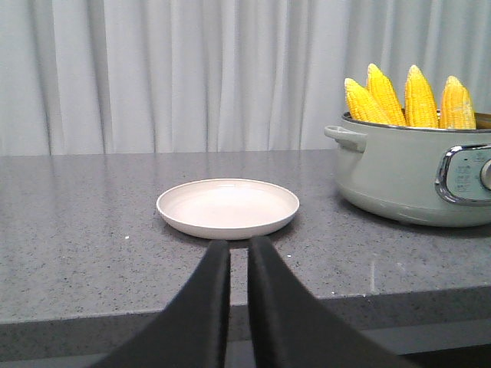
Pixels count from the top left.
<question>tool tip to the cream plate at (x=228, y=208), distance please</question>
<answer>Roughly 444 millimetres</answer>
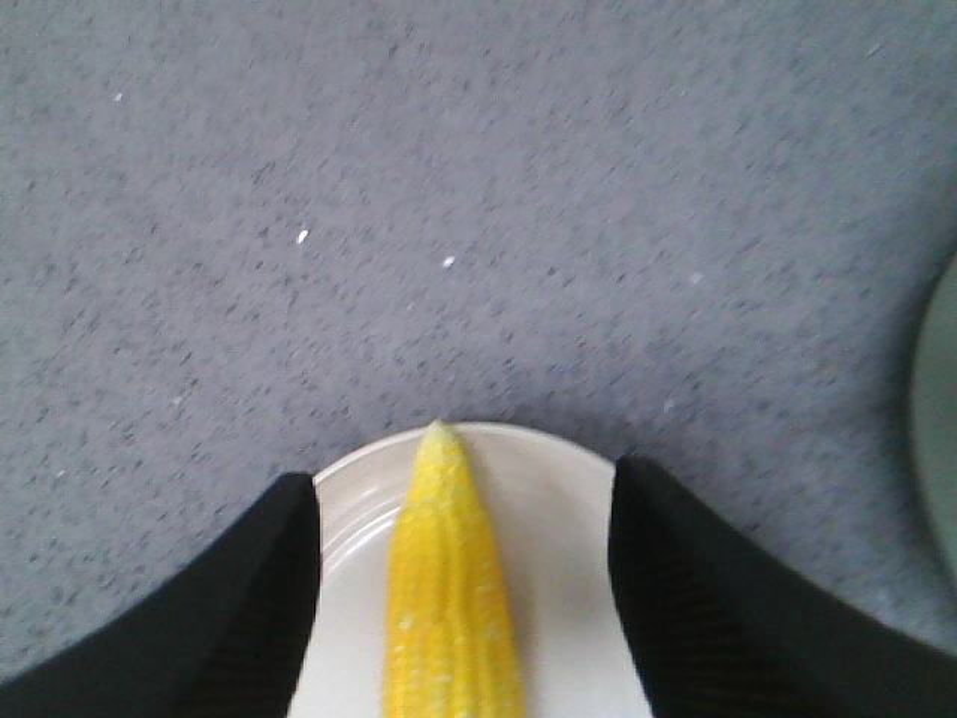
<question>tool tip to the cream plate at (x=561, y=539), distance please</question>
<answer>Roughly 176 millimetres</answer>
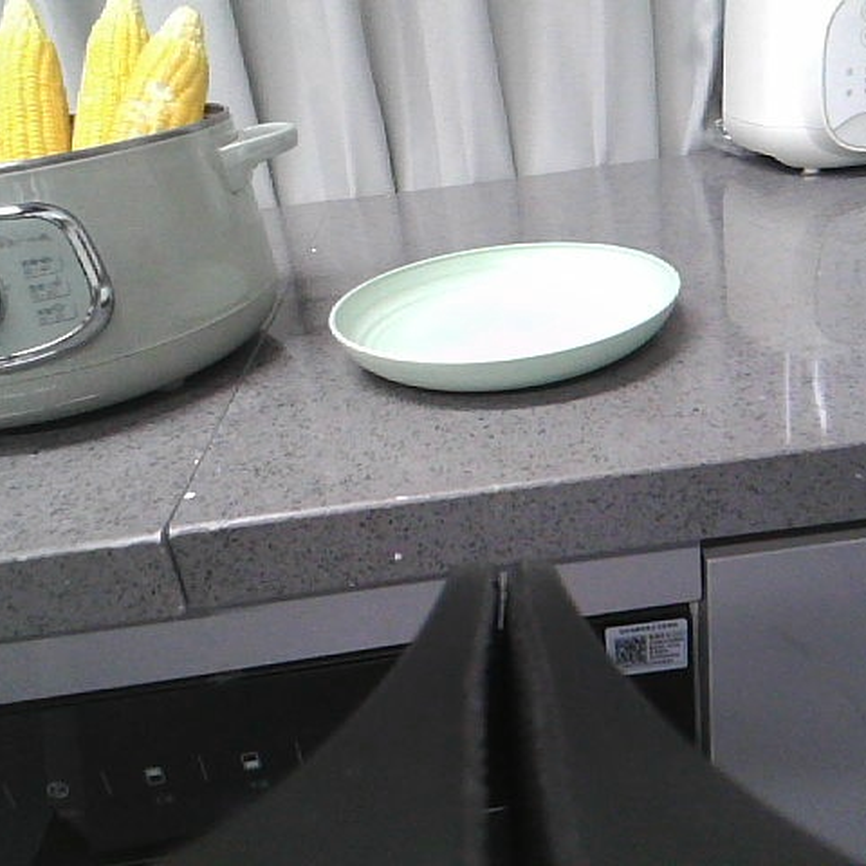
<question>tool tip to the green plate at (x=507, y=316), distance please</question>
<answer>Roughly 429 millimetres</answer>
